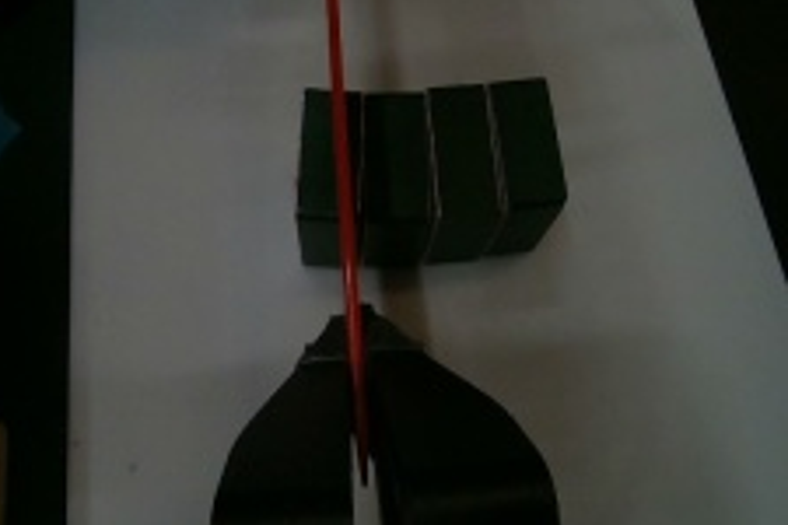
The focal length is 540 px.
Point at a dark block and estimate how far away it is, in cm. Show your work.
Location: (530, 169)
Edge pixels: (497, 167), (563, 168)
Apparent size = sqrt((563 - 497)^2 + (168 - 167)^2) = 66 px
Real size: about 1.9 cm
Distance = focal length * real size / apparent size = 540 * 1.9 / 66 = 15.5 cm
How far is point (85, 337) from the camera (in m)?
0.177
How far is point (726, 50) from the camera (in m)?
0.200
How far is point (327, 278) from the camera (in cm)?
17.9
